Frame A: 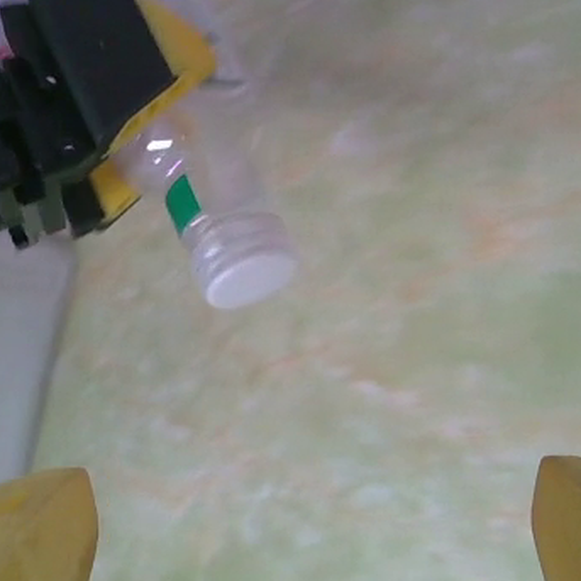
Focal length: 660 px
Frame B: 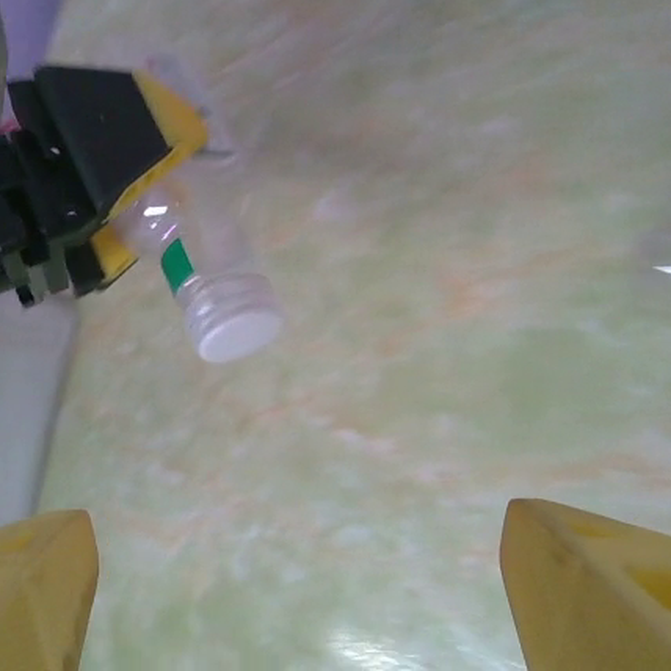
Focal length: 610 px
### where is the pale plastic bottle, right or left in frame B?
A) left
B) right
A

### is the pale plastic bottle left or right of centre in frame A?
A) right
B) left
B

